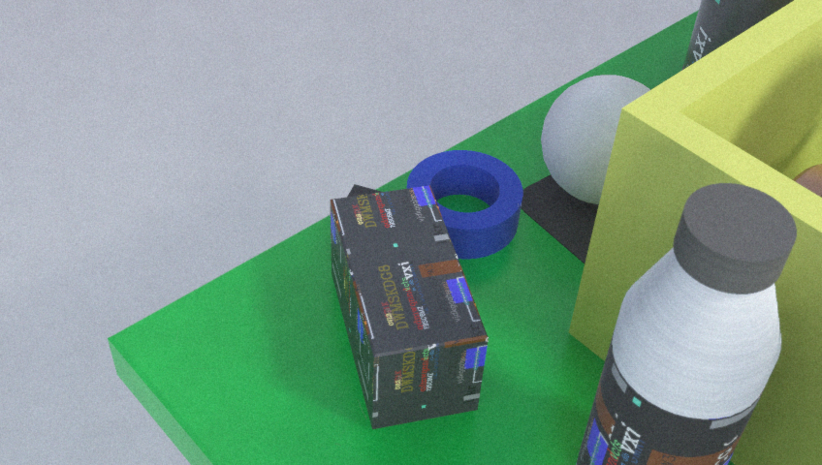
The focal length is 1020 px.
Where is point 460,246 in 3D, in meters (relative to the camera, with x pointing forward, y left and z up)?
(0.453, -0.022, -0.006)

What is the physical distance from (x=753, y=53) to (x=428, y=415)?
0.18 m

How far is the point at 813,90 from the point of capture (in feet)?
1.42

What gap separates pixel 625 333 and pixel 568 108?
0.576 ft

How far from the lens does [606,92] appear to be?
45.1cm

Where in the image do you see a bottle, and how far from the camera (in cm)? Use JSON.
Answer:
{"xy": [695, 336], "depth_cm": 28.4}

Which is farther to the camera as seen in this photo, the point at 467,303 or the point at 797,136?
the point at 797,136

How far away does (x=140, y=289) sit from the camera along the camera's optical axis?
1.23m

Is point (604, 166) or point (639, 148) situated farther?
point (604, 166)

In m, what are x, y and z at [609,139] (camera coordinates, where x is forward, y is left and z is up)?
(0.444, -0.086, 0.041)

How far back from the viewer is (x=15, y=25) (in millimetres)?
1601

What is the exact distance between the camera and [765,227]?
0.896 ft

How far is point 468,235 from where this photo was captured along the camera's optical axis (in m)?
0.45

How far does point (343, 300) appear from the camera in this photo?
0.42 metres

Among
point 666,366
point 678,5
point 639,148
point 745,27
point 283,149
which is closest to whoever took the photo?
point 666,366

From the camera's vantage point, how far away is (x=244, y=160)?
4.595ft

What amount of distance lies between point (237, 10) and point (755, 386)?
57.94 inches

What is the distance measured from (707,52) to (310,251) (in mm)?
224
